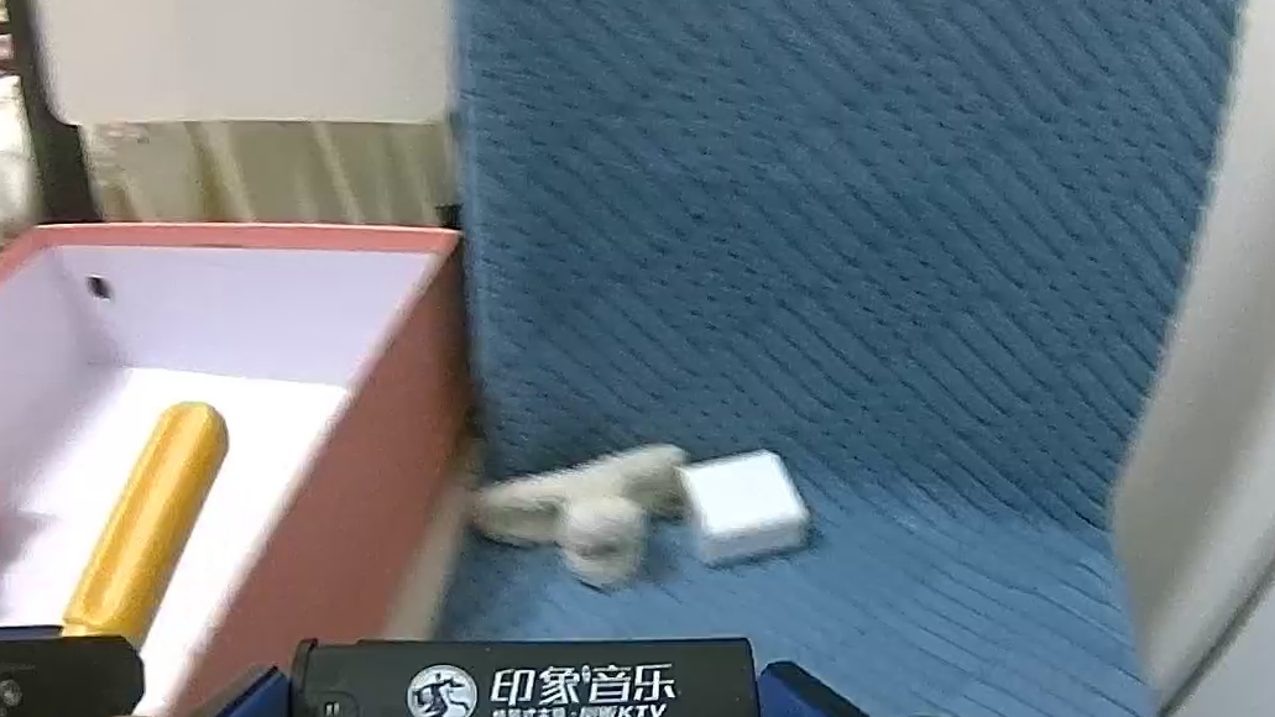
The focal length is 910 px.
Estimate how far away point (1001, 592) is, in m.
0.428
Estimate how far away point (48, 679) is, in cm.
15.9
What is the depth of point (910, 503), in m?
0.475
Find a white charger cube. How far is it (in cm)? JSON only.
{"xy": [747, 508], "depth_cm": 45.4}
